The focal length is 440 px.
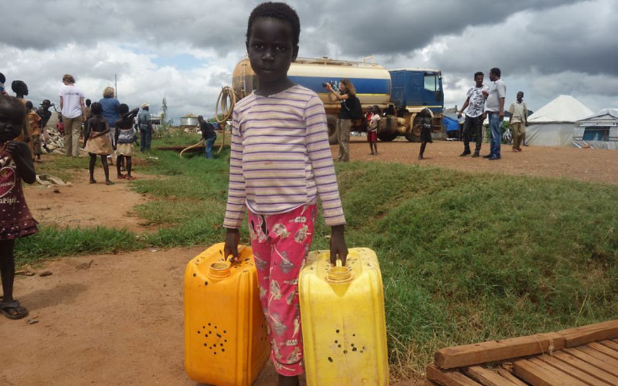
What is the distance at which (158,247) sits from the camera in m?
4.44

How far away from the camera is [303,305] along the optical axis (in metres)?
1.69

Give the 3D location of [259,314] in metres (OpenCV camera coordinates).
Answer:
(-0.23, 0.56, 2.05)

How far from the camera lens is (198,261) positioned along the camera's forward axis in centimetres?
204

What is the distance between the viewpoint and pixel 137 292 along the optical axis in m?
3.34

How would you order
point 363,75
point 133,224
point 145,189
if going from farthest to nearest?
point 363,75, point 145,189, point 133,224

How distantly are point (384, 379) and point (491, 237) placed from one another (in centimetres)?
229

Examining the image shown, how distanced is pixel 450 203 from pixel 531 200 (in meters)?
0.74

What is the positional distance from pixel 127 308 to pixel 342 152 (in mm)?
5949

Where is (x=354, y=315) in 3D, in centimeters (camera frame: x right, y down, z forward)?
(17, 46, 167)

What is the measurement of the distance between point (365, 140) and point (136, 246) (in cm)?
1304

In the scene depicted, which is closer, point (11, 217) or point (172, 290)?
point (11, 217)

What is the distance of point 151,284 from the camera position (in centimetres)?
350

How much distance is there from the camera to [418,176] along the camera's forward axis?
18.7 ft

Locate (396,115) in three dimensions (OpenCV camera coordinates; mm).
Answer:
(3067, -2733, 15562)

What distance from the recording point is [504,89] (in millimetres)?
7418

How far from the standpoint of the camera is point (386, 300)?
277 centimetres

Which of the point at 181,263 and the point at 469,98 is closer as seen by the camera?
the point at 181,263

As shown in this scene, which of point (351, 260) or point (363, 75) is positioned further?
point (363, 75)

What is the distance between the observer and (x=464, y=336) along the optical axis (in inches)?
106

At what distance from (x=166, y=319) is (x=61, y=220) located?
2869mm

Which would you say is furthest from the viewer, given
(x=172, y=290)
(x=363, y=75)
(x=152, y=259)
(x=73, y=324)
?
(x=363, y=75)

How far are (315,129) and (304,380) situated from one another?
50.8 inches
